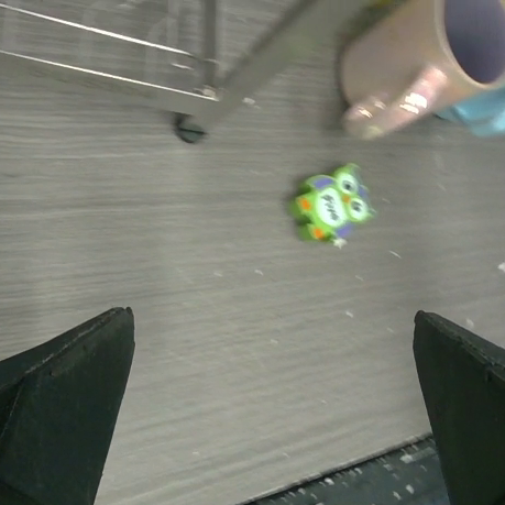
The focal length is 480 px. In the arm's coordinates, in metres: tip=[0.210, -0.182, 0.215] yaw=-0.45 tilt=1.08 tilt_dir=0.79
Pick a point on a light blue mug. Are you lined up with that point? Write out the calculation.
Light blue mug: at (489, 112)
Going straight down, the gripper lands at: (120, 321)
Gap right in the image ≈ 0.273 m
Gap up in the image ≈ 0.177 m
Image right, in the arm's axes = (cos(yaw), sin(yaw)) = (cos(-0.45), sin(-0.45)) = (0.900, -0.435)
Image up, in the arm's axes = (-sin(yaw), cos(yaw)) = (0.435, 0.900)
Move = gap right × image right + gap up × image up = 0.273 × (0.900, -0.435) + 0.177 × (0.435, 0.900) = (0.323, 0.041) m
Goal = tip + move = (0.210, -0.182) + (0.323, 0.041) = (0.533, -0.141) m
Length of the move = √(0.323² + 0.041²) = 0.326 m
Lined up (within 0.02 m)? 0.326 ≥ 0.02, so no
